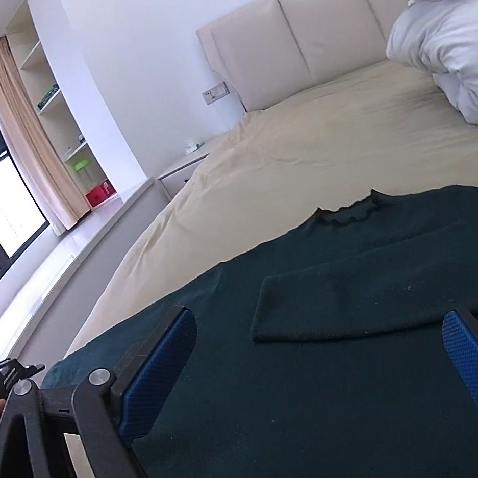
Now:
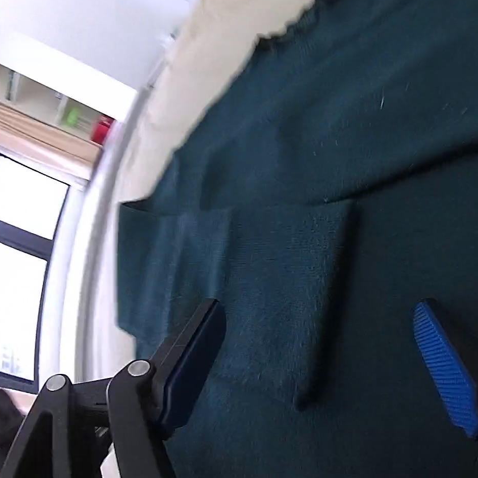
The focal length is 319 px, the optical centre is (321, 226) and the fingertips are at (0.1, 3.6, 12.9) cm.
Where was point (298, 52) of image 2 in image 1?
[351, 235]
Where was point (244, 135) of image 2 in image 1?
[306, 279]
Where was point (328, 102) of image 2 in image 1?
[373, 277]
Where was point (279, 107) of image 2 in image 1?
[335, 271]
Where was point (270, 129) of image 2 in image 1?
[327, 282]
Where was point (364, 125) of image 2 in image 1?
[395, 297]
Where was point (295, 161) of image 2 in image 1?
[349, 306]
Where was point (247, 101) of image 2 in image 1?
[302, 254]
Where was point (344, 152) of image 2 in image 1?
[380, 309]
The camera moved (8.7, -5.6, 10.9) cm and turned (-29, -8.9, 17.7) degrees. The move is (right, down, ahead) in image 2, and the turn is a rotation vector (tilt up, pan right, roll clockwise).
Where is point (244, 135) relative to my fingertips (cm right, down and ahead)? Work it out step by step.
Match in image 1: (306, 279)
Lens distortion: small
Corrected for the turn = (306, 279) rotated by (29, 8.9, -17.7) degrees = (348, 109)
Parallax in x = 348 − 244 = 104 px
Pixels from centre = 348 − 321 = 27 px
Depth = (focal length × move right − pixels from centre × move ahead) ÷ parallax = (319 × 8.7 − 27 × 10.9) ÷ 104 = (2775.3 − 294.3) ÷ 104 = 2481 ÷ 104 = 23.9 cm
Right of the camera ≈ -6.0 cm
Down from the camera ≈ -7.2 cm
From the fingertips = (right, down, depth) − fingertips = (-6.0, -7.2, 23.9) − (0.1, 3.6, 12.9) = (-6.1, -10.8, 11.0) cm
Would closing now pinch that exact spot? no
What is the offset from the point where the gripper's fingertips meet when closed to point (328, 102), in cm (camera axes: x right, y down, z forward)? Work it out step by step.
Match in image 1: (373, 277)
Lens distortion: small
Corrected for the turn = (373, 277) rotated by (29, 8.9, -17.7) degrees = (419, 82)
Parallax in x = 419 − 328 = 91 px
Pixels from centre = 419 − 321 = 98 px
Depth = (focal length × move right − pixels from centre × move ahead) ÷ parallax = (319 × 8.7 − 98 × 10.9) ÷ 91 = (2775.3 − 1068.2) ÷ 91 = 1707.1 ÷ 91 = 18.8 cm
Right of the camera ≈ 0.4 cm
Down from the camera ≈ -7.7 cm
From the fingertips = (right, down, depth) − fingertips = (0.4, -7.7, 18.8) − (0.1, 3.6, 12.9) = (0.3, -11.3, 5.9) cm
Would closing now pinch that exact spot? no
